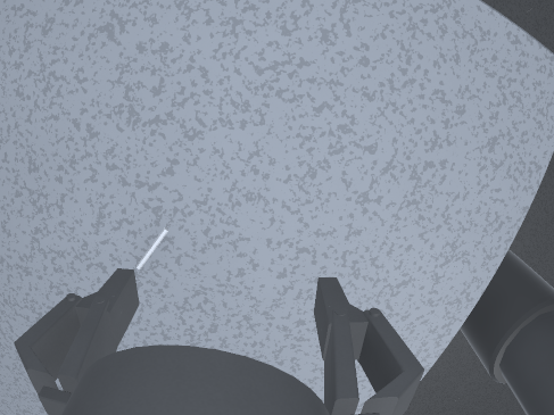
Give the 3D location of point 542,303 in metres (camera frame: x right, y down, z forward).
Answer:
(0.204, 0.073, 0.220)

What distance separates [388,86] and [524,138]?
102mm

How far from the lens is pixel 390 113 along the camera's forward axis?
7.30 inches

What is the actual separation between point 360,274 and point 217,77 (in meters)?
0.142

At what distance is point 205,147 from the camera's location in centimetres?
18.8

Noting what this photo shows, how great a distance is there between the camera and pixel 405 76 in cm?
17.9

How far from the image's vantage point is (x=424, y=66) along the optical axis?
0.177 meters

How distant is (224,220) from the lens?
0.203 m

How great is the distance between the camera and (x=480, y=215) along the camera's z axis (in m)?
0.210

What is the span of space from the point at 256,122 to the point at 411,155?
8.8 centimetres

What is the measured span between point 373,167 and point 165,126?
0.115m

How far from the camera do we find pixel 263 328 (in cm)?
23.1

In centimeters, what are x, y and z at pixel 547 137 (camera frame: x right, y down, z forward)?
(18.2, -4.5, 19.3)

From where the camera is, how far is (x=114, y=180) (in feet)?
0.629

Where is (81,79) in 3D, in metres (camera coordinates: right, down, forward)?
(-0.107, -0.071, 0.170)

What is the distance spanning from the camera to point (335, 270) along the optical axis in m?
0.218
